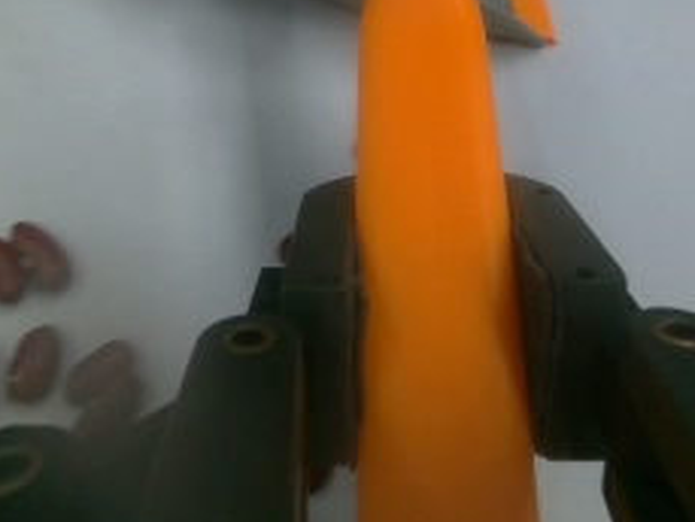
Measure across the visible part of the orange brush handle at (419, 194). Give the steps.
Physical size ≈ 1.9 cm
Edges: (356, 195), (502, 193)
Size in the image = √((502 - 356)² + (195 - 193)²) = 146 px
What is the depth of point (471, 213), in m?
0.09
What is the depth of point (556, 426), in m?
0.08
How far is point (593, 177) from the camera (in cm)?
18.3
